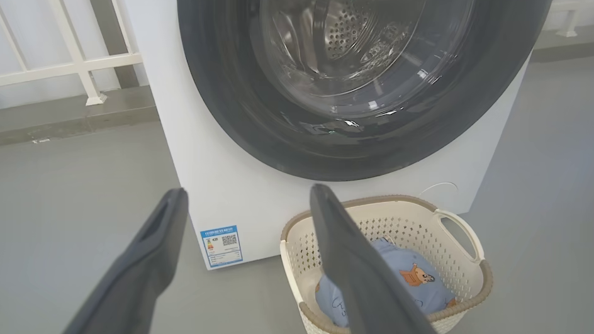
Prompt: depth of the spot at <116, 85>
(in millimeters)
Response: 1062 mm

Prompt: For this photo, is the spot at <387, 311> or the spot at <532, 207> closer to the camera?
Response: The spot at <387, 311>

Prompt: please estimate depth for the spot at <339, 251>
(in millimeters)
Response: 89 mm

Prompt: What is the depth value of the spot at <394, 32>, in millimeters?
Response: 477 mm

